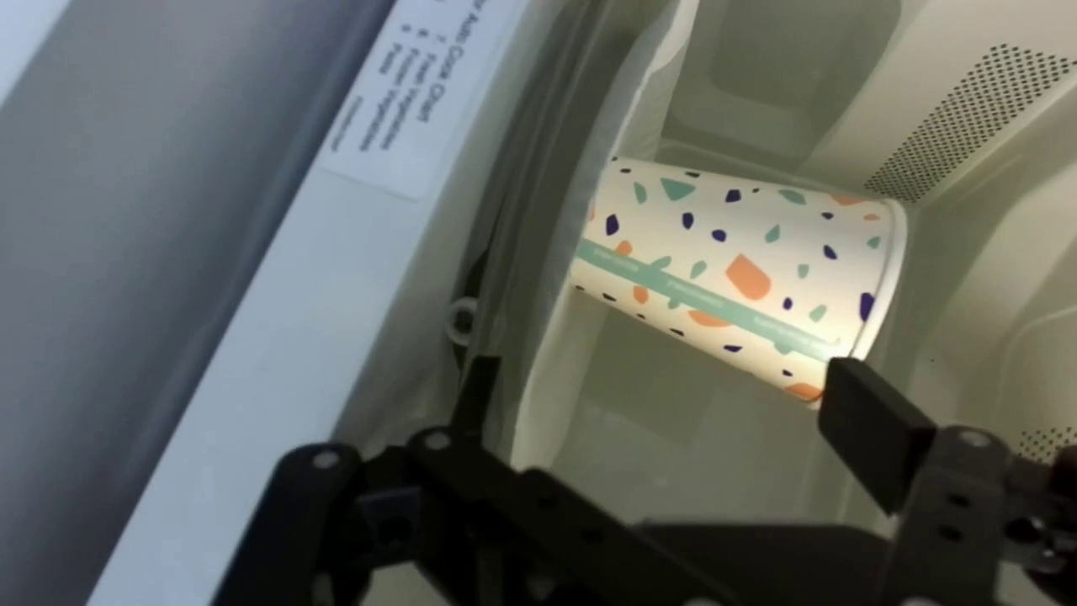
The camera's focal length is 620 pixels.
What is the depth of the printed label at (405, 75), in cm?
14.4
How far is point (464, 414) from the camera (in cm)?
12.6
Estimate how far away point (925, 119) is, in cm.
33.1
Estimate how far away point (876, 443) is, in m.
0.137
